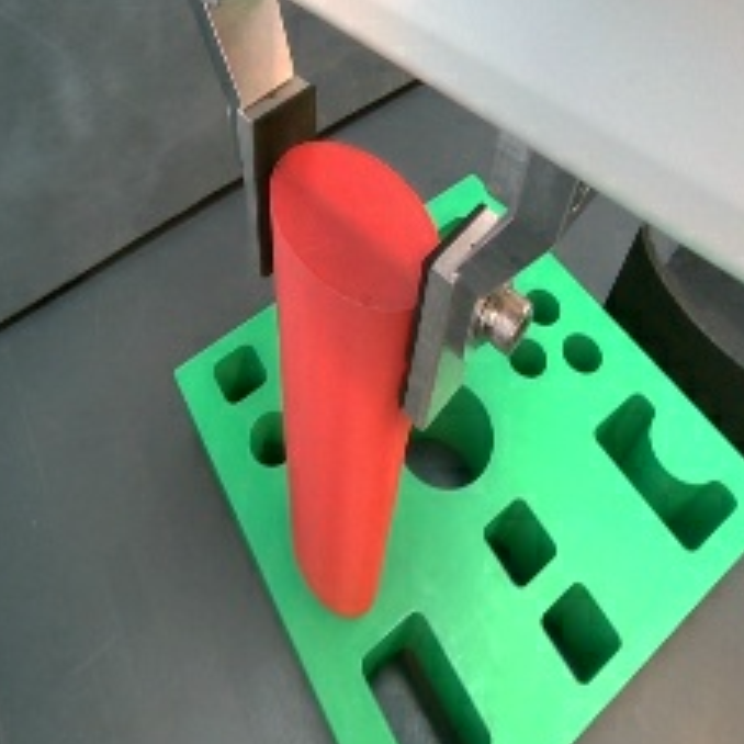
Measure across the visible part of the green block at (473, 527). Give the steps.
Real span ≈ 23.2 cm
Opposite edges: (280, 615), (706, 423)
Span in pixels = √((706 − 280)² + (615 − 423)²) = 467 px
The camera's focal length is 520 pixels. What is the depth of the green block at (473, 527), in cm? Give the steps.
Depth = focal length × real span ÷ span in pixels = 520 × 23.2 ÷ 467 = 25.8 cm
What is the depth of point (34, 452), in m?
0.34
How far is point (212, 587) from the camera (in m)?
0.30
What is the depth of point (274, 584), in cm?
24.5
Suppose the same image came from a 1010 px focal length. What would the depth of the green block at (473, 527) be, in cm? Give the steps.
Depth = focal length × real span ÷ span in pixels = 1010 × 23.2 ÷ 467 = 50.2 cm
